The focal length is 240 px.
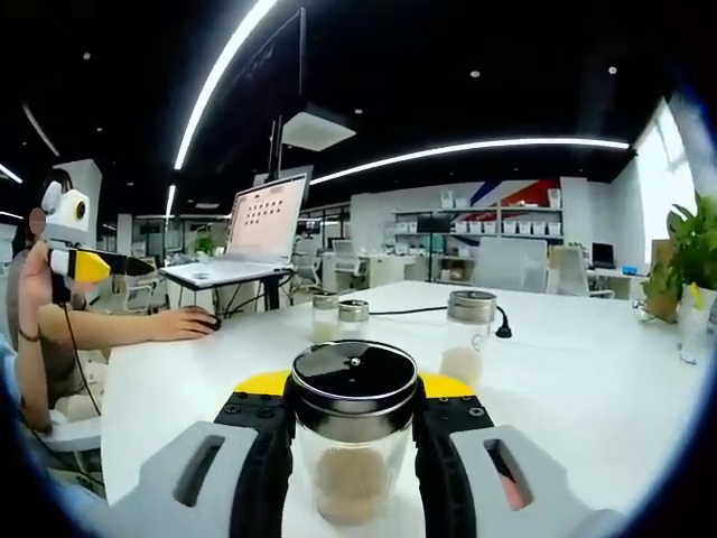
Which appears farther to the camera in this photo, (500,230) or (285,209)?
(500,230)

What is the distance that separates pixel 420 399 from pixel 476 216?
5312mm

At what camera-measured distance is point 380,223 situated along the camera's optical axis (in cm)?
562.8

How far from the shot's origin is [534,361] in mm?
280

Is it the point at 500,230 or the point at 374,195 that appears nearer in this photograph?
the point at 500,230

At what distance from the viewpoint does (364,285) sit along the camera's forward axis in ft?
12.88

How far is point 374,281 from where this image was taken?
363.5cm

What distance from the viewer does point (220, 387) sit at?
0.24 metres

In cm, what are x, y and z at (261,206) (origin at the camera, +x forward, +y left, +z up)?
(65.6, 28.4, 18.4)

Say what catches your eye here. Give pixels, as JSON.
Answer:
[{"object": "white table", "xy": [584, 381]}, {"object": "clear seasoning bottle", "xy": [353, 381]}]

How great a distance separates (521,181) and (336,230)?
14.737ft

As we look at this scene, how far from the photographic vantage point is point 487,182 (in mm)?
4395

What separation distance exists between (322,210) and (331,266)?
2.25m

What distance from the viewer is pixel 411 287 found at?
1.01m

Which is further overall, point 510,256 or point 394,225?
point 394,225

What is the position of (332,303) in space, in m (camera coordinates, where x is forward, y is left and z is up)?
(0.394, 0.040, -0.059)

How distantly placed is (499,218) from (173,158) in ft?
21.10

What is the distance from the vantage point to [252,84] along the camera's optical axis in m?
0.51
